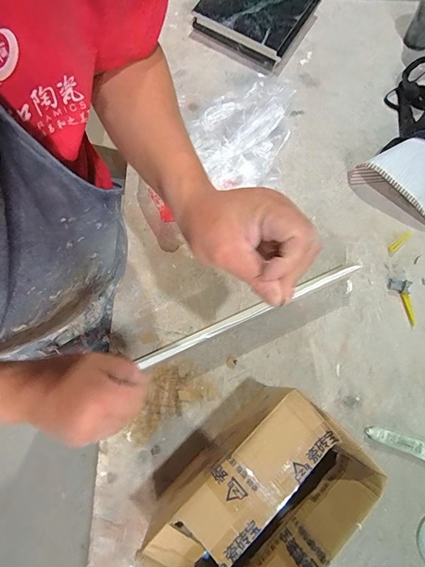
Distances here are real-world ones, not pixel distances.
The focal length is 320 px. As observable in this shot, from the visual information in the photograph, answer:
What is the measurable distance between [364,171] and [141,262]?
43.2cm

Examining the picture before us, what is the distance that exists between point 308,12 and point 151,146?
2.115 ft

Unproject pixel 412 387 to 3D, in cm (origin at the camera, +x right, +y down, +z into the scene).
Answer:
(31.4, 16.5, 50.0)

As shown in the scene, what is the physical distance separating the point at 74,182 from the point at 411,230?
56.5 centimetres

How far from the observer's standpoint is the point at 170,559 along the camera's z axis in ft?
0.994

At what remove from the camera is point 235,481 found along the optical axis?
0.308m

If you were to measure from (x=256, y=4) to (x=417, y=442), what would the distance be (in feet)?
2.840

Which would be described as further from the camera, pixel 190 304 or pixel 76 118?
pixel 190 304

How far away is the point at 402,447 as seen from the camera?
1.517 ft

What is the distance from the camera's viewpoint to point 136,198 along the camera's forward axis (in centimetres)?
58.1

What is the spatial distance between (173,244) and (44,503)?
114.6 centimetres

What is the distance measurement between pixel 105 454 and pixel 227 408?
192 millimetres

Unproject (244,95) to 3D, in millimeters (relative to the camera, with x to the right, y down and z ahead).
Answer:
(58, -344, 604)

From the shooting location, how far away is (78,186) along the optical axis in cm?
27.2

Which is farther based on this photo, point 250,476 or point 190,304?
point 190,304

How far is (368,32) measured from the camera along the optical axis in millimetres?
712

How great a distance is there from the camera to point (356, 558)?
1.414ft

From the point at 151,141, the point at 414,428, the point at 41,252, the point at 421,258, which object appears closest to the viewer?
the point at 41,252

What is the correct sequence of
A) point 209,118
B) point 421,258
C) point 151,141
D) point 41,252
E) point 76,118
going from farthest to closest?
1. point 209,118
2. point 421,258
3. point 151,141
4. point 41,252
5. point 76,118

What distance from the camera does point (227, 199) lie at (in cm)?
25.4

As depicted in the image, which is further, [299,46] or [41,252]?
[299,46]

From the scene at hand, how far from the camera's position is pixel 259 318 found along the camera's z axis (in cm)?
52.6

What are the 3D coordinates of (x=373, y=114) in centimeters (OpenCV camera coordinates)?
(32.6, -34.0, 66.6)
